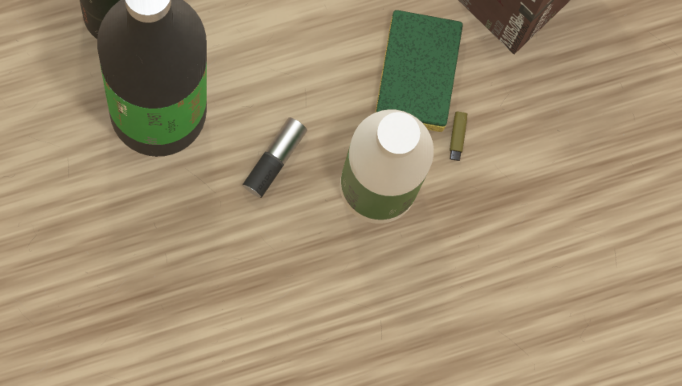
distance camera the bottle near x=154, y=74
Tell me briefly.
Approximately 1.4 m.
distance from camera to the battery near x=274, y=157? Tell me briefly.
Around 1.6 m.
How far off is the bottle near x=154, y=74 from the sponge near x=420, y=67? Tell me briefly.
Best guess: 0.3 m.
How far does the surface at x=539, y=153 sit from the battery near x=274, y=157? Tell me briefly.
I get 0.2 m.
